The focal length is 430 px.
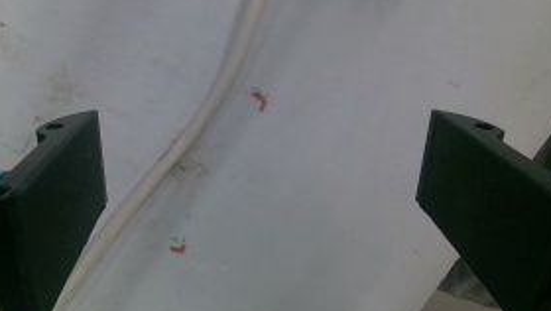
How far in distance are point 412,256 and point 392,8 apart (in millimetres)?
138

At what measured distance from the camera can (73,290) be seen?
0.792ft

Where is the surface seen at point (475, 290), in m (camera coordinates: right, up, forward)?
(0.115, -0.078, 0.267)

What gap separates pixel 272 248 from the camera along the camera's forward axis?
24.8 cm

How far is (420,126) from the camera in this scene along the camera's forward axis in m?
0.24

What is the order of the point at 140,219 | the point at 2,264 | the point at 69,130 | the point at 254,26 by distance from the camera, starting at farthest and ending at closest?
1. the point at 140,219
2. the point at 254,26
3. the point at 69,130
4. the point at 2,264

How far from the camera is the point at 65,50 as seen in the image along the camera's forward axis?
0.682 ft

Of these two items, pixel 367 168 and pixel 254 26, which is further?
pixel 367 168

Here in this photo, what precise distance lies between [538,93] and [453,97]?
0.04 m

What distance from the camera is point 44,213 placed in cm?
7.5

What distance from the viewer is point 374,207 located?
0.25m

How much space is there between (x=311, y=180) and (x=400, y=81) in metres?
0.07

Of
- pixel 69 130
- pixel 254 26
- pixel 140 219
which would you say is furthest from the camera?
pixel 140 219

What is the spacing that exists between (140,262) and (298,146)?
0.11 meters

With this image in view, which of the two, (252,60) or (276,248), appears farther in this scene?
(276,248)

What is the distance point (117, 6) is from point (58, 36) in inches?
1.37

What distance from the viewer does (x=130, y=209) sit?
0.761 feet

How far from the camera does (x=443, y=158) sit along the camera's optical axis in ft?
0.35

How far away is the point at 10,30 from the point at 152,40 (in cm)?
7.4

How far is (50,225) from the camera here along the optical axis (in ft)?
0.25

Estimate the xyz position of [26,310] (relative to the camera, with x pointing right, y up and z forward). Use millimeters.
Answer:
(-43, -27, 71)

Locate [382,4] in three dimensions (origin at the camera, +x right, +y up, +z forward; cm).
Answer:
(5.3, 7.6, 21.9)

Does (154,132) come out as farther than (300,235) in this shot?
No
